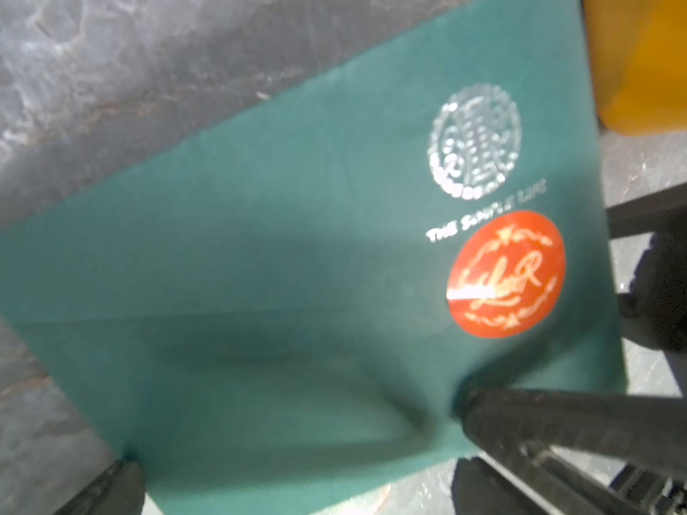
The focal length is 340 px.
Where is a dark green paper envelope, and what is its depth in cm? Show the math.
Pixel: (261, 301)
Endpoints: (87, 418), (600, 170)
Size in the image = √((600 - 87)² + (418 - 170)²) = 570 px
True size ≈ 14.9 cm
Distance = focal length × true size / size in the image = 340 × 14.9 / 570 = 8.9 cm
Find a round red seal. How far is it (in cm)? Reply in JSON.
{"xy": [506, 275], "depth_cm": 9.0}
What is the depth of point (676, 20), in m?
0.143
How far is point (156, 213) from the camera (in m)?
0.077
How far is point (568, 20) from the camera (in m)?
0.075
